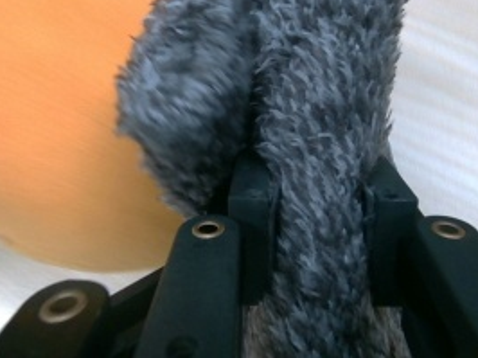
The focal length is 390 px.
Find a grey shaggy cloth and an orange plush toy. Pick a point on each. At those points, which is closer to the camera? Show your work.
Grey shaggy cloth: pixel (259, 71), depth ≈ 8.7 cm
Orange plush toy: pixel (20, 0), depth ≈ 12.3 cm
Compare the depths: 8.7 < 12.3
Closer: grey shaggy cloth
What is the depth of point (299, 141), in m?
0.08
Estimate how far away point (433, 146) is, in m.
0.18
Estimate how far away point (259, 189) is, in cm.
7.8
